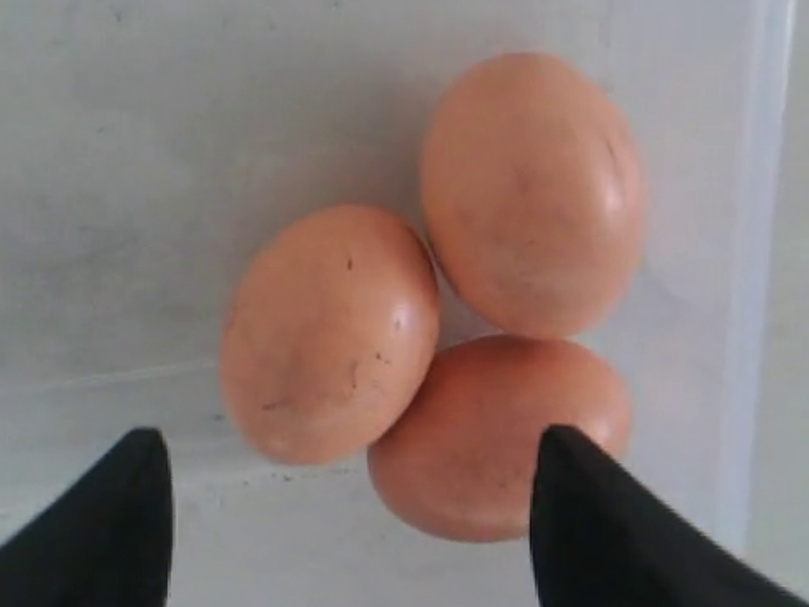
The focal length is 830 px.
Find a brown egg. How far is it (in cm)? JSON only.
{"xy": [452, 469], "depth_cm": 16.4}
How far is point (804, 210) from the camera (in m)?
0.20
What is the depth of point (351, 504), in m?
0.23
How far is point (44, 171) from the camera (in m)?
0.18
